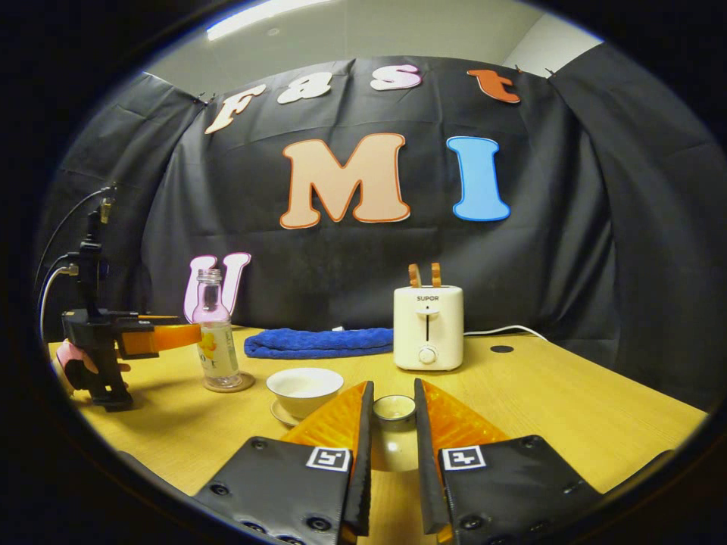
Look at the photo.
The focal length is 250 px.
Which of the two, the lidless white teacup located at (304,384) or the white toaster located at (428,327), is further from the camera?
Probably the white toaster.
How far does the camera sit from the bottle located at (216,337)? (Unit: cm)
About 30.8 cm.
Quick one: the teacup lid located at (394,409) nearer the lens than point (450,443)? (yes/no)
No
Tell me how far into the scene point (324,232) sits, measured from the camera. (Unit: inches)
About 28.2 in.
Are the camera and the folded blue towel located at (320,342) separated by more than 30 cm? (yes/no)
Yes
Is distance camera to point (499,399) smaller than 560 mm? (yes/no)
Yes
